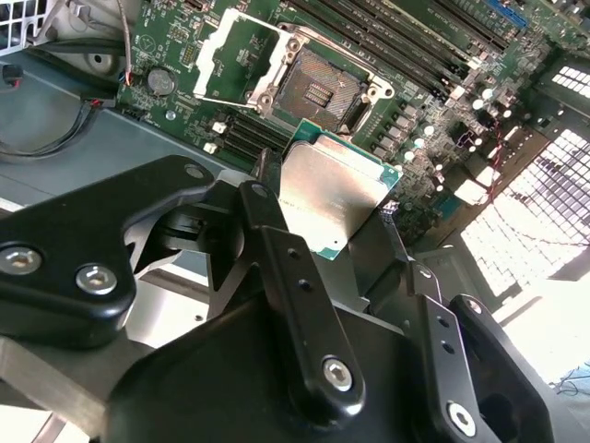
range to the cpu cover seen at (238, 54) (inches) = 10.8
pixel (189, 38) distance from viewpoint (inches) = 10.6
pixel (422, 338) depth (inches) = 3.3
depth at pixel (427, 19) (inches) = 10.1
